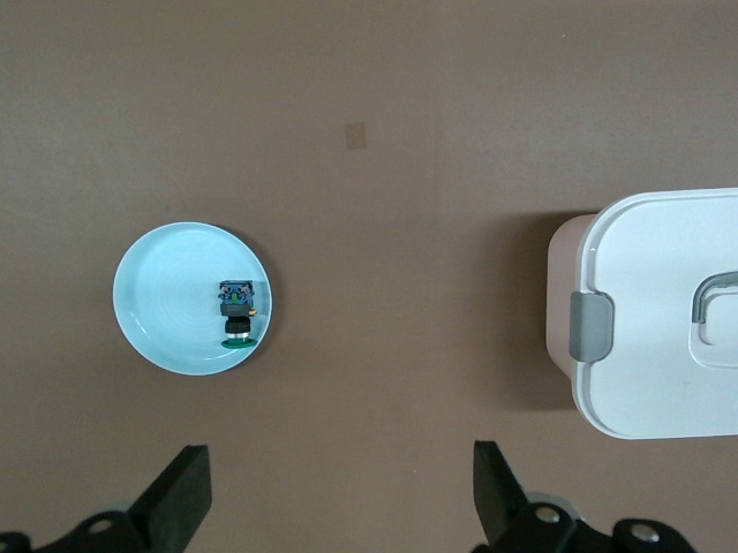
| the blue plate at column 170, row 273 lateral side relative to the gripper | left |
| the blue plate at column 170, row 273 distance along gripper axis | 0.37 m |
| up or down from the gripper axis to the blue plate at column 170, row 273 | up |
